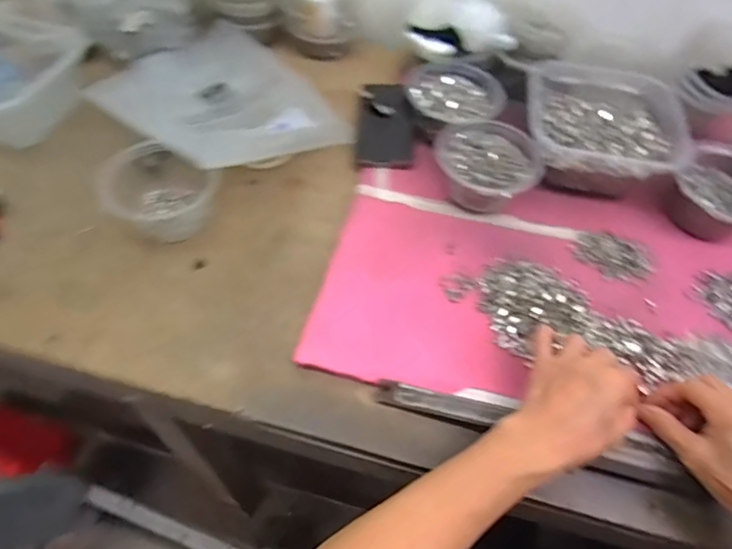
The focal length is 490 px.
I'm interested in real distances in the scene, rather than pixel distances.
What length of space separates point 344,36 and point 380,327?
1.590ft

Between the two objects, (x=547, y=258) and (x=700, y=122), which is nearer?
(x=547, y=258)

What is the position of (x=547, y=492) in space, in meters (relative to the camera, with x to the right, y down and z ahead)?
(0.151, 0.181, 0.411)

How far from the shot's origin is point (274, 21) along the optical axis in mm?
715

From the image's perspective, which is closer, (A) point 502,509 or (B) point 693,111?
(A) point 502,509

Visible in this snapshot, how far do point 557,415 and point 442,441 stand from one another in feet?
0.345

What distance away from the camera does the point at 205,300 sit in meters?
0.492

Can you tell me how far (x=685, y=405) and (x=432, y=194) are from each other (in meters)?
0.322

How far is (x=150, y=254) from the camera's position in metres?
0.523

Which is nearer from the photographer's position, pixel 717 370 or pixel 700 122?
pixel 717 370

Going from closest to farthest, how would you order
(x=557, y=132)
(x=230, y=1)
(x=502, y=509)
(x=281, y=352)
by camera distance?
1. (x=502, y=509)
2. (x=281, y=352)
3. (x=557, y=132)
4. (x=230, y=1)

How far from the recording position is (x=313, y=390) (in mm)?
450

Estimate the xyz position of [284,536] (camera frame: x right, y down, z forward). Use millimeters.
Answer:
(-167, 539, 1019)

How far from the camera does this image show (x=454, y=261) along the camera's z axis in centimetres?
52.7

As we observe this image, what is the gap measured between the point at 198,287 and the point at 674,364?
0.469 metres

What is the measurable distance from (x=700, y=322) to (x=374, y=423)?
0.350 m

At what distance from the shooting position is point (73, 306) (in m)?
0.481

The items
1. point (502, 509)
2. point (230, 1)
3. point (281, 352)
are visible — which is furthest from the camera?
point (230, 1)

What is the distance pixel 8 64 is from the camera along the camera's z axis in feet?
2.142

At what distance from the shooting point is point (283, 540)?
3.347 ft

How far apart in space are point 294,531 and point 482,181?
0.843 m

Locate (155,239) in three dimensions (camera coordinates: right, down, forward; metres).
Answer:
(-0.225, -0.037, 0.529)

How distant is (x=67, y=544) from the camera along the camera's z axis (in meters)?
0.947
